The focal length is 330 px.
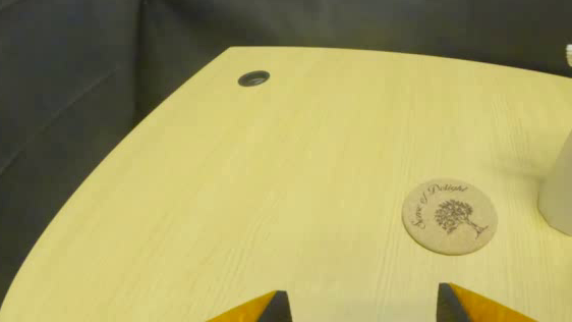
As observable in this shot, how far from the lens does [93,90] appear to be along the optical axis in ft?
2.734

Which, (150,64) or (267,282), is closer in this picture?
(267,282)

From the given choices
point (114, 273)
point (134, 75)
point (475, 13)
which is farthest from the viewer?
point (134, 75)

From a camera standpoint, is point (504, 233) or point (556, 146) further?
point (556, 146)

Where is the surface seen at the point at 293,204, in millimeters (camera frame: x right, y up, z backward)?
(7, -51, -336)

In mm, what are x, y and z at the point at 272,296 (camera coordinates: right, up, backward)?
(-10, -74, -147)

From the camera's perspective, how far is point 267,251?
0.967 feet

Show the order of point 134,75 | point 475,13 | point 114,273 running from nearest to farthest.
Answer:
1. point 114,273
2. point 475,13
3. point 134,75

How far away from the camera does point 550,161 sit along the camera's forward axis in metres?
0.311

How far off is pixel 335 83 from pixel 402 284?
40.0 centimetres

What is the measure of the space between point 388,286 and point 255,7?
815 mm

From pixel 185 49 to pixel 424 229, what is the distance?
0.947 meters

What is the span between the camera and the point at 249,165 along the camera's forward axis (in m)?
0.398

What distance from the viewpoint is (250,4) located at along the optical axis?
30.84 inches

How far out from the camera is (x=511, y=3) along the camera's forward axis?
50.3cm

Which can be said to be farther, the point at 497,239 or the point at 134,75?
the point at 134,75

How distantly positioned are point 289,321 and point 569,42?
819 millimetres

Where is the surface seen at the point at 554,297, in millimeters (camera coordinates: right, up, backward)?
(226, -144, -188)

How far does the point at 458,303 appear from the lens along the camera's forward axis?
0.371 feet

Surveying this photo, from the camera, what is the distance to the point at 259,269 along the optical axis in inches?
11.00

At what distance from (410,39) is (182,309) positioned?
0.734 meters

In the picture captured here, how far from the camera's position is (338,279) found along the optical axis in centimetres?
26.0
